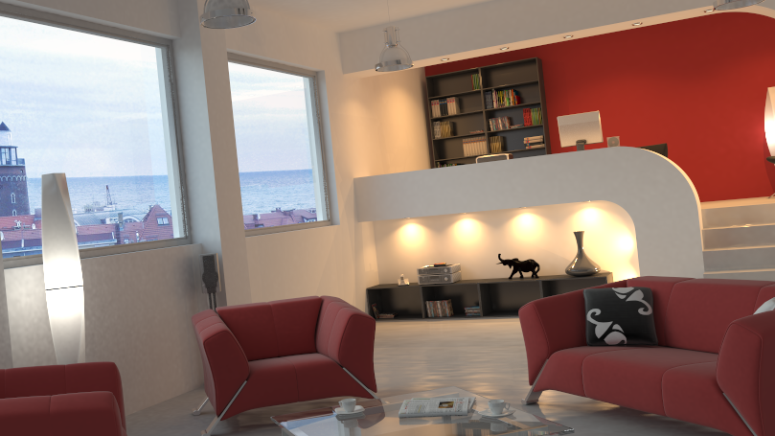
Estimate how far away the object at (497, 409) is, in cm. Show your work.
Endpoints: (478, 413), (512, 412)
Real size ≈ 16.6 cm
Size in pixels = √((512 - 478)² + (413 - 412)²) = 34 px
Focal length ≈ 850 px
Distance from the camera = focal length · real size / size in pixels = 850 · 16.6 / 34 = 415.0 cm
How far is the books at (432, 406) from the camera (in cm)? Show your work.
Endpoints: (400, 408), (472, 405)
Real size ≈ 37.2 cm
Size in pixels = √((472 - 400)² + (408 - 405)²) = 72 px
Distance from the camera = focal length · real size / size in pixels = 850 · 37.2 / 72 = 439.2 cm
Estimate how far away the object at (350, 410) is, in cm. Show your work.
Endpoints: (333, 410), (364, 410)
Real size ≈ 16.3 cm
Size in pixels = 364 - 333 = 31 px
Distance from the camera = focal length · real size / size in pixels = 850 · 16.3 / 31 = 446.9 cm
